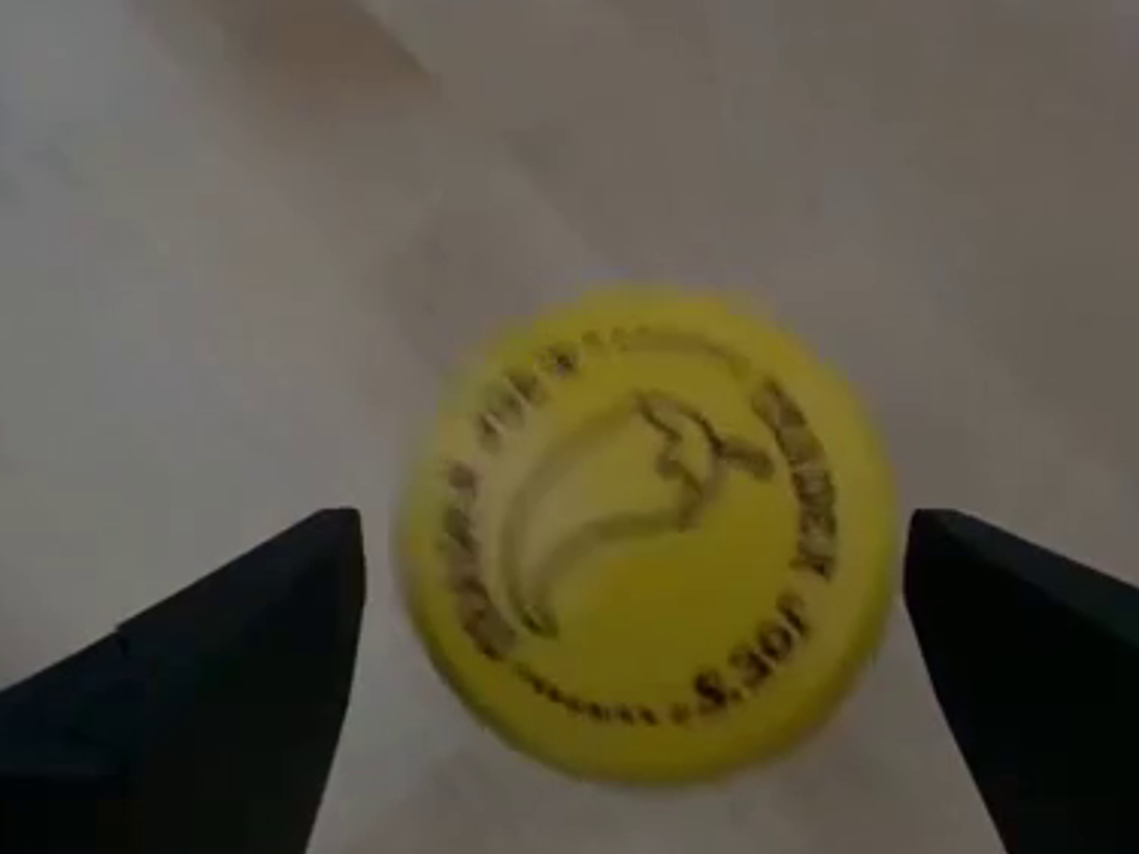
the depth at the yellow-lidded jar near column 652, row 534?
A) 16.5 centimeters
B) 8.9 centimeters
B

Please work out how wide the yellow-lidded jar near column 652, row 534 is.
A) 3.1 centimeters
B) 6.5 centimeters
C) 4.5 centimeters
C

